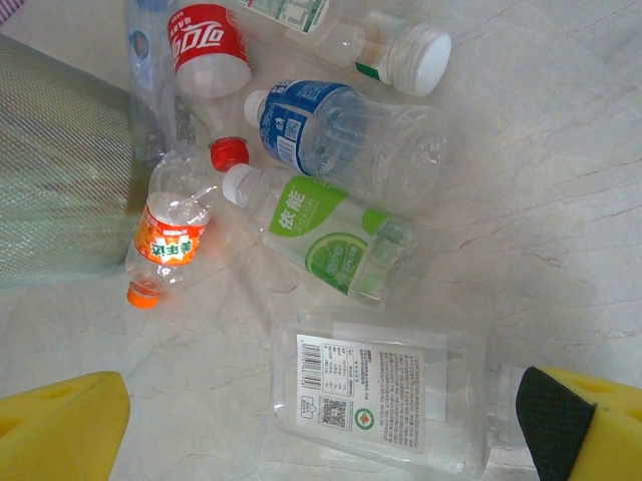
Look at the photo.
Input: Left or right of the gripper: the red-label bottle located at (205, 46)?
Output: left
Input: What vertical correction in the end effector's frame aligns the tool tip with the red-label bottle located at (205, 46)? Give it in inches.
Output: up by 2.9 inches
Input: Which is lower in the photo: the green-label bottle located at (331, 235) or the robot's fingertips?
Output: the robot's fingertips
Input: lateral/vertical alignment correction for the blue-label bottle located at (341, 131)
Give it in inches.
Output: right by 0.5 inches; up by 1.1 inches
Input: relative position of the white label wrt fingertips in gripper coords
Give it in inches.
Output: right by 1.5 inches; down by 4.5 inches; forward by 4.0 inches
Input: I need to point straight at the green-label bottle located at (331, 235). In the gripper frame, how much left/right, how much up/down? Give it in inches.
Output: right by 0.3 inches; down by 1.3 inches
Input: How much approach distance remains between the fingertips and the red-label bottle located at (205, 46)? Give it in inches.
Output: 10.6 inches
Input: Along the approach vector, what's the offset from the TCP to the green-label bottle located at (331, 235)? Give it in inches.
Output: 6.1 inches
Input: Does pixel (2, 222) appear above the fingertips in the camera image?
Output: yes
